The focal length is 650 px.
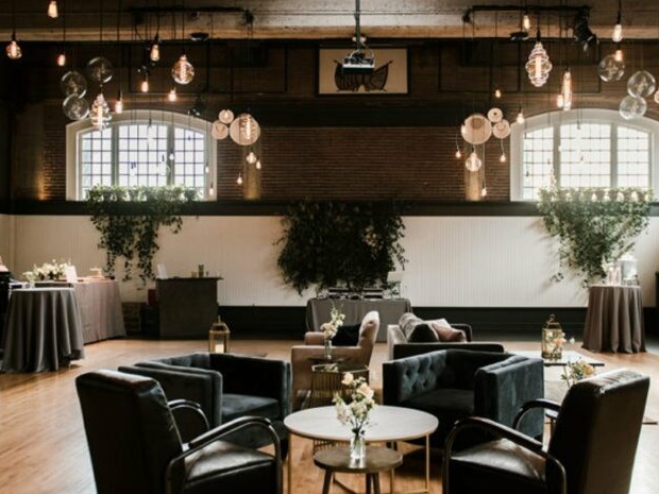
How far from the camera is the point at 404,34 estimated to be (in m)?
8.49

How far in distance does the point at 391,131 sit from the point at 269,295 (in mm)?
3913

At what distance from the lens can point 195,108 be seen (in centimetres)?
1068

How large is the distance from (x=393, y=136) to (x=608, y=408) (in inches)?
398

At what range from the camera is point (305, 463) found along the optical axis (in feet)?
14.5

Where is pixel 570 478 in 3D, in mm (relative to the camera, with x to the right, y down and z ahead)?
(1014, 975, 2661)

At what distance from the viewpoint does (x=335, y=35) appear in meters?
8.52

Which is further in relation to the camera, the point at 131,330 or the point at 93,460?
the point at 131,330

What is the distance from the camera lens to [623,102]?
5874 millimetres

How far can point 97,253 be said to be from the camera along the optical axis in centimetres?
1265

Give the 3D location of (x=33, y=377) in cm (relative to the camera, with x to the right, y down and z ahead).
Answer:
(-343, 152, 761)

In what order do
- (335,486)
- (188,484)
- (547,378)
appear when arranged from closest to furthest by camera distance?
(188,484), (335,486), (547,378)

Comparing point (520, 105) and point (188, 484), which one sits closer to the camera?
point (188, 484)

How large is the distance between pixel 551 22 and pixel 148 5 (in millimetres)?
5118

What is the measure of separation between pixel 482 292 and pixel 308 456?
827cm

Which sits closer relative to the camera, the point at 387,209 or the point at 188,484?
the point at 188,484

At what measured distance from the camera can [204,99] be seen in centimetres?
1249

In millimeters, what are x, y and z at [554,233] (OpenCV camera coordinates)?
(4242, -258, 12080)

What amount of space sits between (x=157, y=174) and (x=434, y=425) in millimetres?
10425

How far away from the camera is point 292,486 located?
397 cm

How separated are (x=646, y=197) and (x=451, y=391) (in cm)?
916

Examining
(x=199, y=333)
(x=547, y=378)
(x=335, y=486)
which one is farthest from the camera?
(x=199, y=333)

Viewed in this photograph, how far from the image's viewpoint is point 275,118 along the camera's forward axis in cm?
1246
